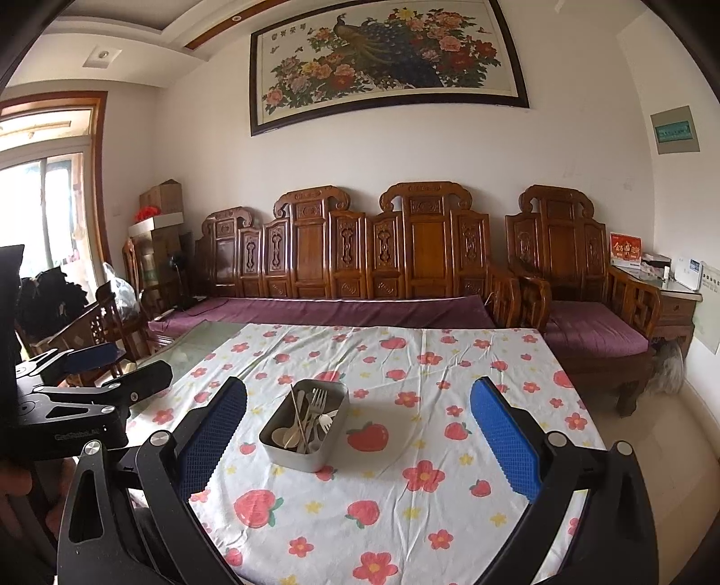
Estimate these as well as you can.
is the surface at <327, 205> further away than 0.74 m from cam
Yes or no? yes
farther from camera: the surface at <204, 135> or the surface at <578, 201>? the surface at <204, 135>
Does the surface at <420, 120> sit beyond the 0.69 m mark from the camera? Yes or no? yes
